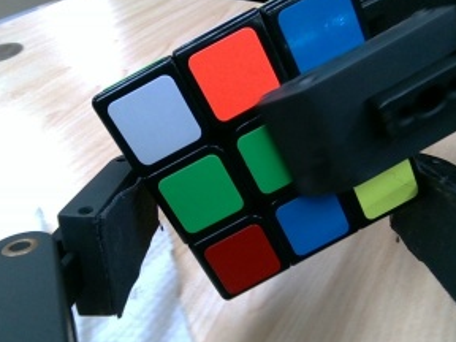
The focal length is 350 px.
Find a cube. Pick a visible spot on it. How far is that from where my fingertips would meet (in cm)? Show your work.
Where the fingertips would meet: at (271, 172), depth ≈ 11.2 cm
Cube: at (222, 182), depth ≈ 8.1 cm
Forward = object depth − fingertip depth = 8.1 − 11.2 = -3.1 cm
Right of the fingertips ≈ -1.4 cm
Down from the fingertips ≈ 0.2 cm
Straight-line distance = √(forward² + right² + down²) = √((-3.1)² + (-1.4)² + 0.2²) = 3.4 cm
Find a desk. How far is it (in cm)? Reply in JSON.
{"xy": [8, 135], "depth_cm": 26.4}
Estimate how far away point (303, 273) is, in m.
0.17
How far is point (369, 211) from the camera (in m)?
0.09
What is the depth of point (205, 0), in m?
0.46
